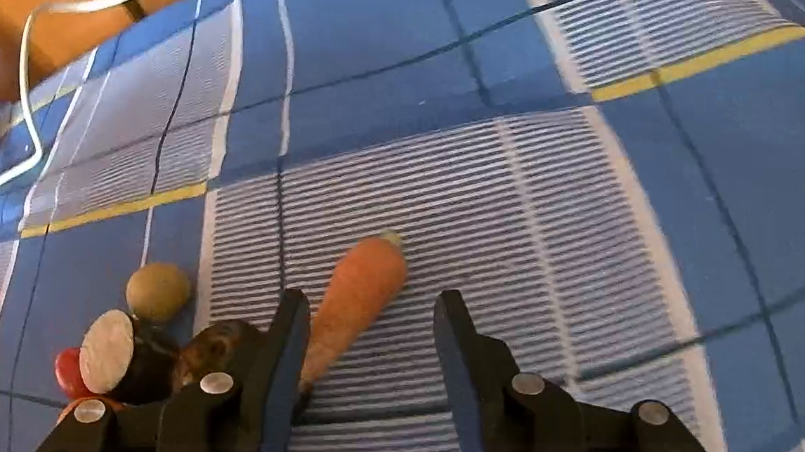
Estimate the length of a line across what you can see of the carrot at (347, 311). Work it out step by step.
Real size ≈ 1.8 cm
Edge pixels: (326, 292), (365, 328)
Size in the image = √((365 - 326)² + (328 - 292)²) = 53 px
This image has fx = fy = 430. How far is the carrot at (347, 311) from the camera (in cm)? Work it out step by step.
Depth = focal length × real size / size in the image = 430 × 1.8 / 53 = 14.6 cm
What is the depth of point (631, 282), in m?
0.12
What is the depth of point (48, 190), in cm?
24.5
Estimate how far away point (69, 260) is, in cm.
20.2
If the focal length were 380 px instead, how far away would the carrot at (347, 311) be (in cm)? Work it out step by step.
Depth = focal length × real size / size in the image = 380 × 1.8 / 53 = 12.9 cm
